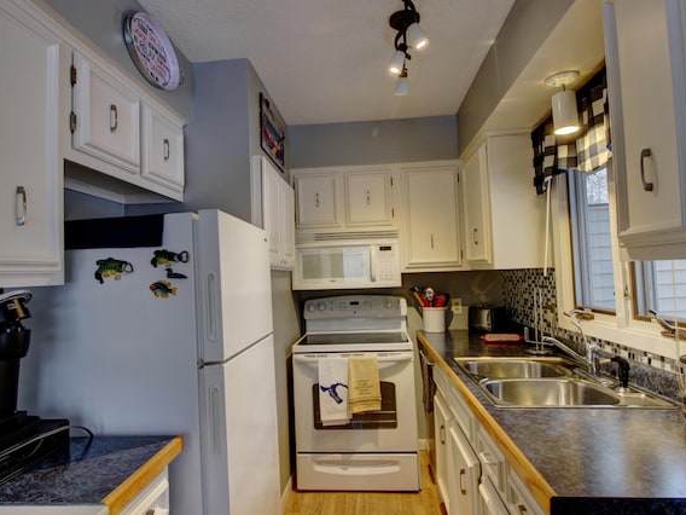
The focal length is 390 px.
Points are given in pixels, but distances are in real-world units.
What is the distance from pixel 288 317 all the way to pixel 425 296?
1.05 meters

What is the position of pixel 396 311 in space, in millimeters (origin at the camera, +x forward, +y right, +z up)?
(3010, 417, -416)

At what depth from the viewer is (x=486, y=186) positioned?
2302 mm

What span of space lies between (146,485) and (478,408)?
1.05 m

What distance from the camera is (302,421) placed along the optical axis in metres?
2.52

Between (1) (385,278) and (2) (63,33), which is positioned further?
(1) (385,278)

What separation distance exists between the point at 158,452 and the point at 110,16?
154 cm

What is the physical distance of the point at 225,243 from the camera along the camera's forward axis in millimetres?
1402

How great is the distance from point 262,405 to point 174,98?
152 cm

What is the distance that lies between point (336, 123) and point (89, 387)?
239 cm

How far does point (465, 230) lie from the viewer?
2.78 m

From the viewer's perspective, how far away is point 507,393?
1737 millimetres

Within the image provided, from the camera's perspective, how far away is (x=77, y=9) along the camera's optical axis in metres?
1.29

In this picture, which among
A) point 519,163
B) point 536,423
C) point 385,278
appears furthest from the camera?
point 385,278

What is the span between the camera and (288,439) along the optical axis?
2.59 meters

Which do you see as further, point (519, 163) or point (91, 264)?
point (519, 163)

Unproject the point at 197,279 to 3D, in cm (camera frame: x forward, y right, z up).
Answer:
(134, -50, -8)

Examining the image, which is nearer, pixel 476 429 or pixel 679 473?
pixel 679 473

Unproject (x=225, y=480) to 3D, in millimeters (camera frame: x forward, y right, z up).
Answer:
(1322, -400, -757)

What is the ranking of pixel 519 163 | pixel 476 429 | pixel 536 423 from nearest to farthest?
1. pixel 536 423
2. pixel 476 429
3. pixel 519 163

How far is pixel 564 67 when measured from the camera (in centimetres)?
158

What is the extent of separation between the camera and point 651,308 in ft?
4.91

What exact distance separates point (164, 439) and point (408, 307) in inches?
84.7
